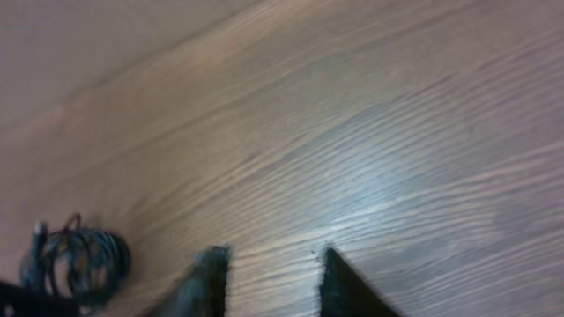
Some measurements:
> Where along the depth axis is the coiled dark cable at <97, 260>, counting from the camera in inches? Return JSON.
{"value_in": 15.7}
